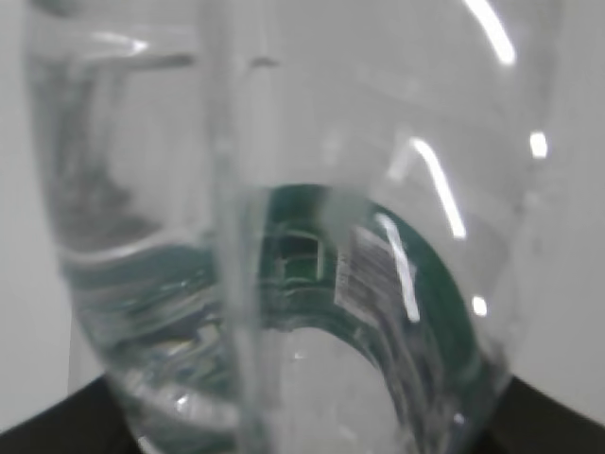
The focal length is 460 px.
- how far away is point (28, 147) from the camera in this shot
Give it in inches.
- around 14.4 inches
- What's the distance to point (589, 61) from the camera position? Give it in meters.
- around 0.297 meters
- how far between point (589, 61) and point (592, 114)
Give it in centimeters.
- around 3.6 centimeters
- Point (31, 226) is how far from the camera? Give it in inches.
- around 14.4 inches
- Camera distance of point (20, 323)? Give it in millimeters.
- around 347 millimeters
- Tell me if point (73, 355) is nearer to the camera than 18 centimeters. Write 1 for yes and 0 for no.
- 0
